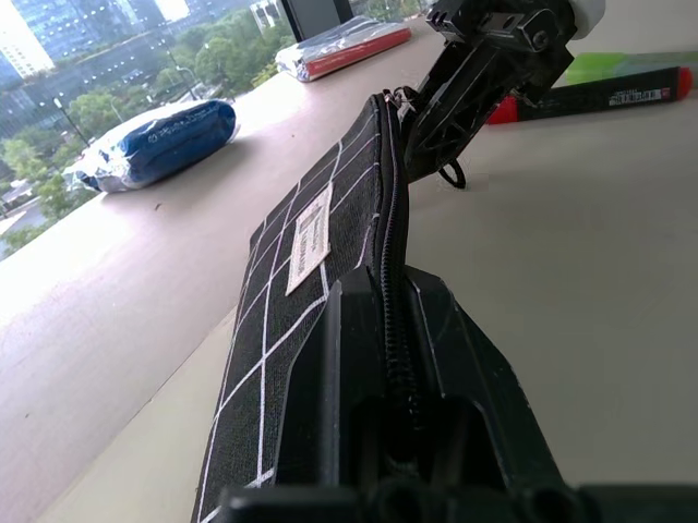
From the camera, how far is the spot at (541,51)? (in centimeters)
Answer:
17cm, roughly.
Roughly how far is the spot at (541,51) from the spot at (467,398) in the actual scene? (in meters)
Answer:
Estimated: 0.17m.
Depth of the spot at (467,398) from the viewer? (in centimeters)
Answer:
It's about 6cm away.
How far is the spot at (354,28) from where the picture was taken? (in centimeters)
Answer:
Roughly 59cm from the viewpoint.
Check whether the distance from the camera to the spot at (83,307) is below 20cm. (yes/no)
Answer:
No
